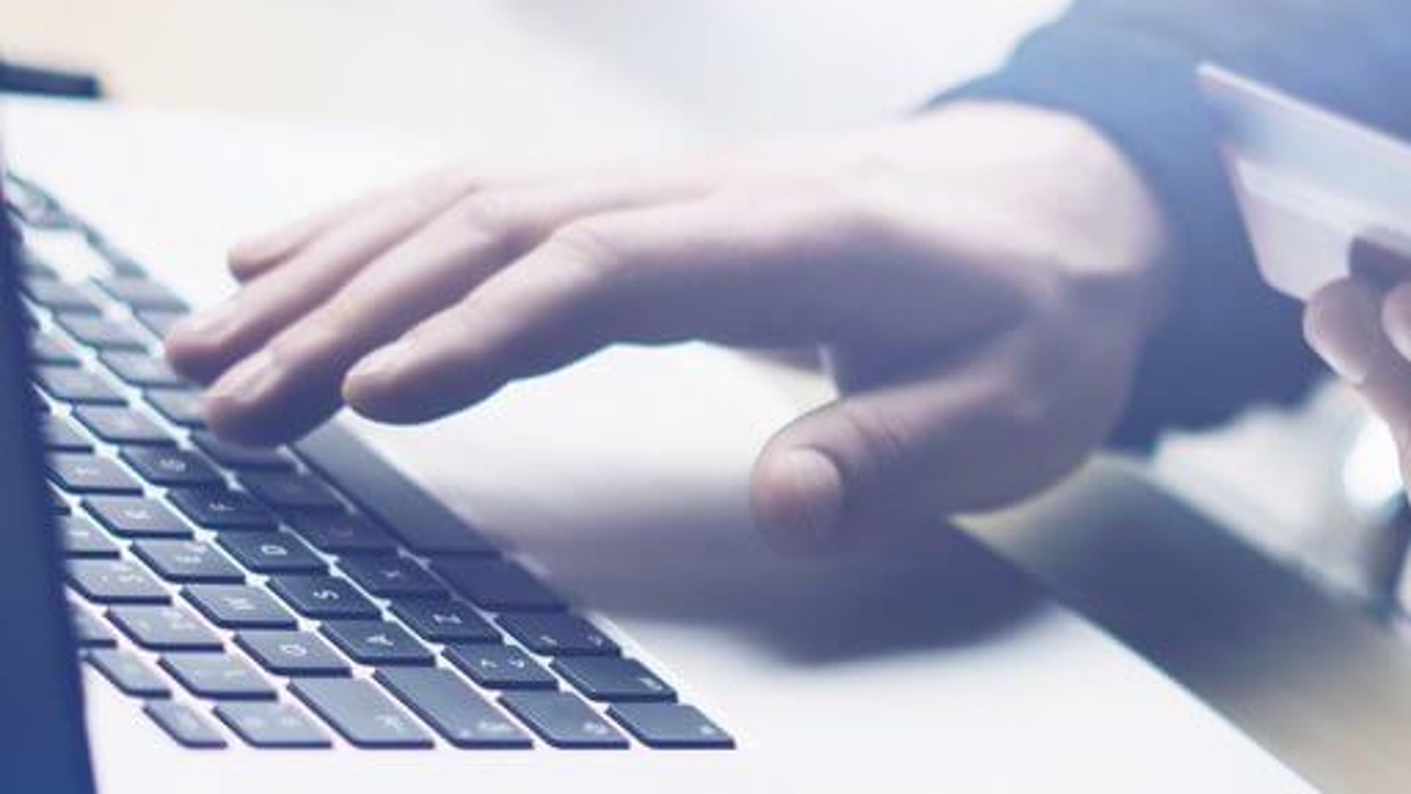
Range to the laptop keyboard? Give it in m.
~0.65 metres
